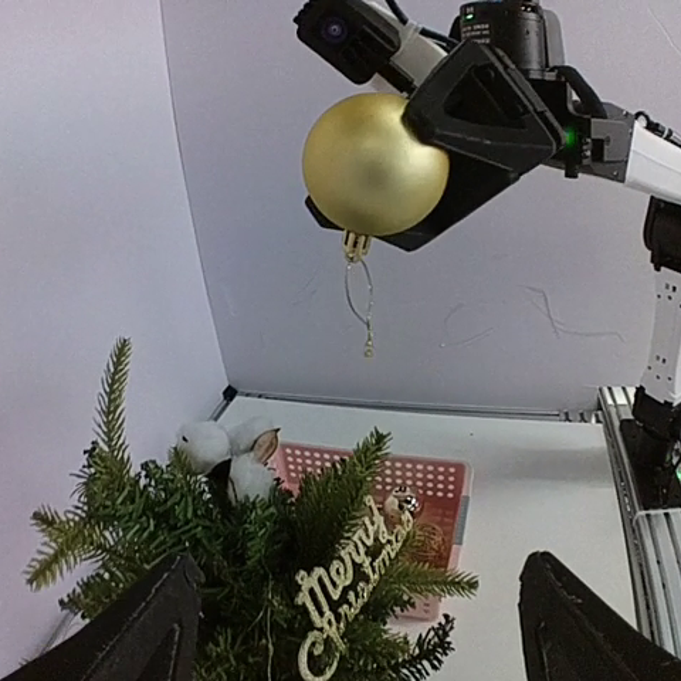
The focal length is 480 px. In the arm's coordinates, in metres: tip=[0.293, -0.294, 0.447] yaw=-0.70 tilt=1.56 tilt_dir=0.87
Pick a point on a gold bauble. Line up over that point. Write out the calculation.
Gold bauble: pixel (373, 180)
Spot straight below the gripper: below the image
Offset right in the image ~ 0.010 m
Offset up in the image ~ 0.106 m
Image right, in the arm's axes = (cos(yaw), sin(yaw)) = (cos(-0.70), sin(-0.70)) = (0.765, -0.644)
Image up, in the arm's axes = (-sin(yaw), cos(yaw)) = (0.644, 0.765)
Move = offset right * image right + offset up * image up = 0.010 * (0.765, -0.644) + 0.106 * (0.644, 0.765) = (0.076, 0.075) m
Goal = tip + move = (0.293, -0.294) + (0.076, 0.075) = (0.369, -0.219) m
Length of the move = sqrt(0.076**2 + 0.075**2) = 0.107 m
Already lined up (within 0.02 m)? 0.107 >= 0.02, so no
